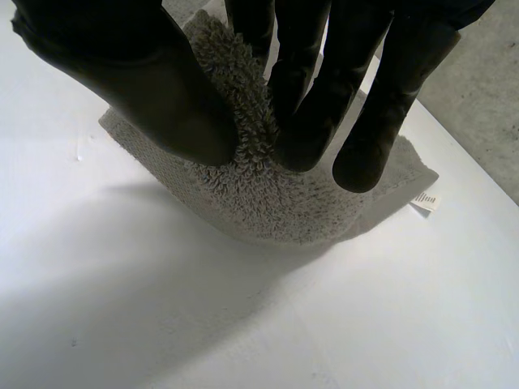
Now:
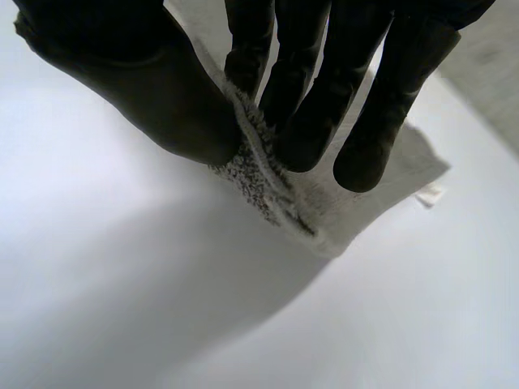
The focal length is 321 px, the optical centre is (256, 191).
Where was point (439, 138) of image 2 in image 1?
[480, 225]
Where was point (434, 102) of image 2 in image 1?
[464, 179]
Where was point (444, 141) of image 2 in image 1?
[486, 228]
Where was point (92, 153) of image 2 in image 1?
[32, 268]
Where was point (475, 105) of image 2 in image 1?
[503, 183]
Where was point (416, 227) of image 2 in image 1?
[486, 362]
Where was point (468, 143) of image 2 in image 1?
[508, 230]
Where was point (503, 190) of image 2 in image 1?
out of view
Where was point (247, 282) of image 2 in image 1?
out of view
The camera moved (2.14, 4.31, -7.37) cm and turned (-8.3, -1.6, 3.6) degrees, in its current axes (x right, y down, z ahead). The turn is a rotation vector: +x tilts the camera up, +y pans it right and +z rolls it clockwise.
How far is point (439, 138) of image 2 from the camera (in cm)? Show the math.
Match in image 1: (480, 225)
Lens distortion: small
With the camera's turn undone = (480, 225) rotated by (8.3, 1.6, -3.6) degrees = (493, 164)
Disparity in x = 493 − 439 = 54 px
Pixels from centre = 493 − 256 = 237 px
Depth = (focal length × move right − pixels from centre × move ahead) / disparity = (321 × 2.14 − 237 × (-7.37)) / 54 = (686.94 − (-1746.69)) / 54 = 2433.63 / 54 = 45.1 cm
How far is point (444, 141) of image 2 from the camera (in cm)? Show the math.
Match in image 1: (486, 228)
Lens distortion: small
With the camera's turn undone = (486, 228) rotated by (8.3, 1.6, -3.6) degrees = (500, 167)
Disparity in x = 500 − 444 = 56 px
Pixels from centre = 500 − 256 = 244 px
Depth = (focal length × move right − pixels from centre × move ahead) / disparity = (321 × 2.14 − 244 × (-7.37)) / 56 = (686.94 − (-1798.28)) / 56 = 2485.22 / 56 = 44.4 cm
